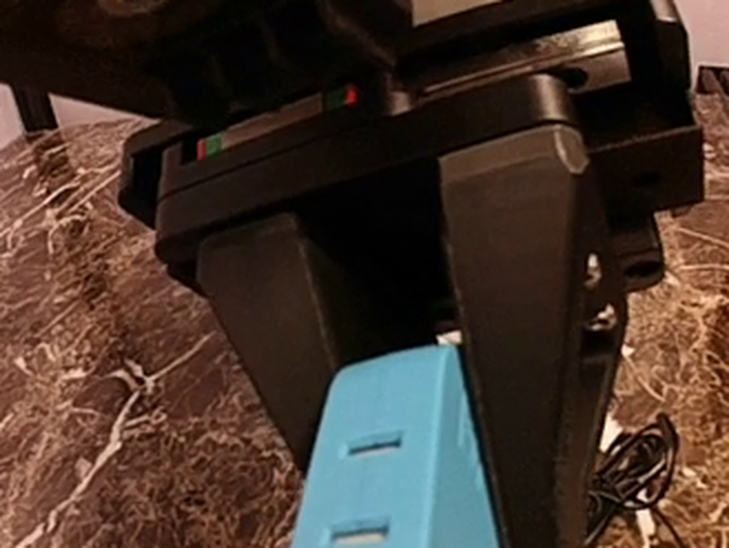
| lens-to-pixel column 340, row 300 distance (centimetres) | 11 |
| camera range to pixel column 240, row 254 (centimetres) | 11 |
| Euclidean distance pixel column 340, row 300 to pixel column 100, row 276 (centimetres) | 39 |
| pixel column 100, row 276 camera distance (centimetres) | 47 |
